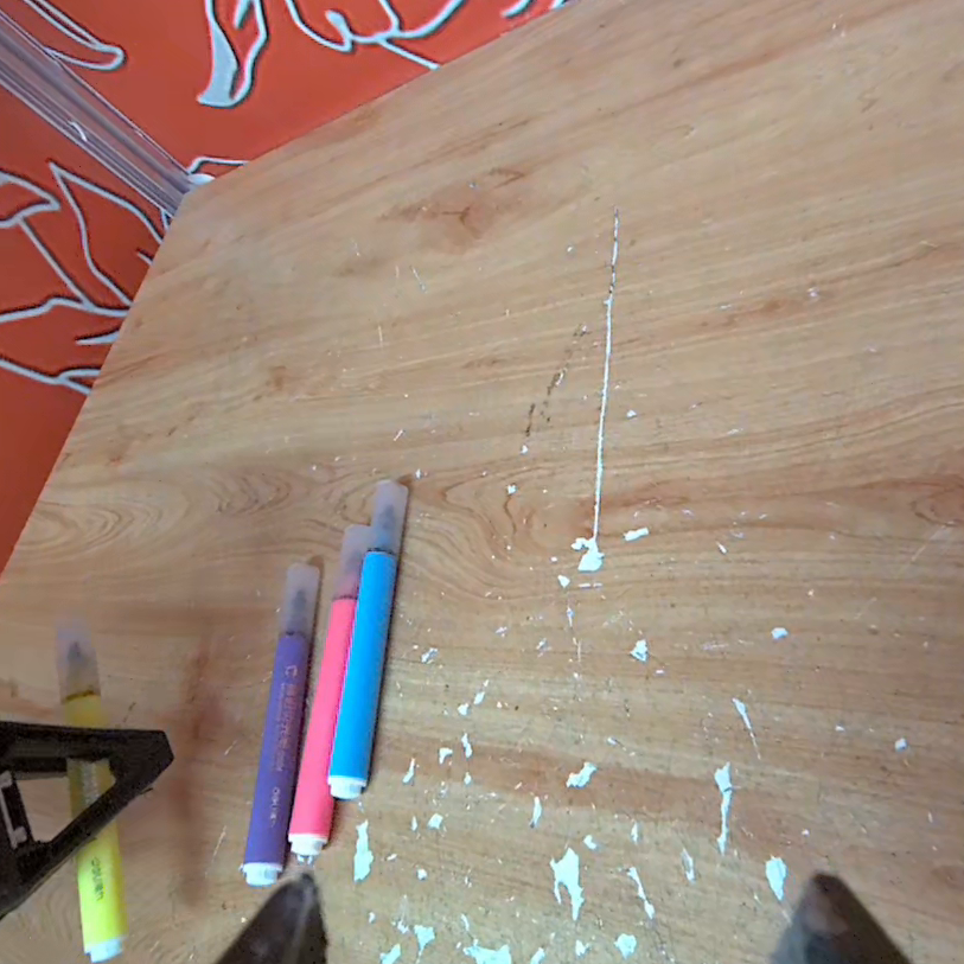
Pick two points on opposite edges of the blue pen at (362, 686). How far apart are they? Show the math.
Actual size ≈ 13.6 cm
Endpoints: (345, 799), (395, 481)
Size in pixels = sqrt((395 - 345)^2 + (799 - 481)^2) = 322 px
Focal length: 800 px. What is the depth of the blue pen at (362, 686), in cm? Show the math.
Distance = focal length * actual size / size in pixels = 800 * 13.6 / 322 = 33.8 cm
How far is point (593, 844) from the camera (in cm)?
26.1
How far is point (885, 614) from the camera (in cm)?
24.1
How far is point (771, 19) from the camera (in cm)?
39.6
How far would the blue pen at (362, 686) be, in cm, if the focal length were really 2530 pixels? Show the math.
Distance = focal length * actual size / size in pixels = 2530 * 13.6 / 322 = 106.9 cm
